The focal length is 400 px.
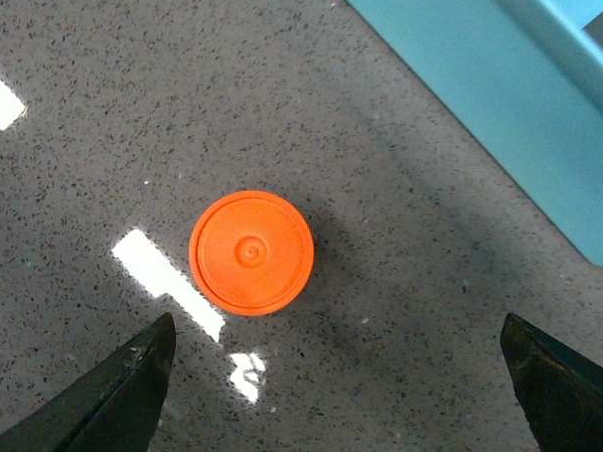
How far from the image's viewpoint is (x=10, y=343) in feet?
0.691

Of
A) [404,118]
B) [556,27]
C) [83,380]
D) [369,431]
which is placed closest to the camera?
[83,380]

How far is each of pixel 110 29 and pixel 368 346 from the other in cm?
23.5

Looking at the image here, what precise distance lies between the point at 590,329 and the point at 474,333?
0.067m

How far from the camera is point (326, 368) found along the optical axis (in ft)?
0.699

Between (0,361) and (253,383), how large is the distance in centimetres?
13.8

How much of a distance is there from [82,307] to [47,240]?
0.140 ft

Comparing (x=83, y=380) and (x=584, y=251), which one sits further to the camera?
(x=584, y=251)

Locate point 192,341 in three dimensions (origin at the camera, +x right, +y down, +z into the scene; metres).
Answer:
(-0.059, 0.063, 0.213)

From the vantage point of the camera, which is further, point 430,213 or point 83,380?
point 430,213

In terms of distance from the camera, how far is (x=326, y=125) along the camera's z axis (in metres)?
0.229

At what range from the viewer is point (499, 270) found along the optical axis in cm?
22.2

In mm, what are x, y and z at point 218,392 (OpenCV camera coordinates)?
(-45, 90, 210)

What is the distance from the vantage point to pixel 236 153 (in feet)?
0.740

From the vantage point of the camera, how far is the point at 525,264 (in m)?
0.223

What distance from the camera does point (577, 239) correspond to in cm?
21.4

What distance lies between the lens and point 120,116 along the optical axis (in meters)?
0.226

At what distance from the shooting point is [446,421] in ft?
0.693

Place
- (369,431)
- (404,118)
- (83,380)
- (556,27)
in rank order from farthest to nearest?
(404,118) → (369,431) → (556,27) → (83,380)

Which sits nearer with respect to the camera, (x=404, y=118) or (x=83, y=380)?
(x=83, y=380)

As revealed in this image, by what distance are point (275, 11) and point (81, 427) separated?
0.779 ft

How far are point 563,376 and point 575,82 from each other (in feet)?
0.370

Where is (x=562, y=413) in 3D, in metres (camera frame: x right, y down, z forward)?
(0.053, 0.038, 0.079)
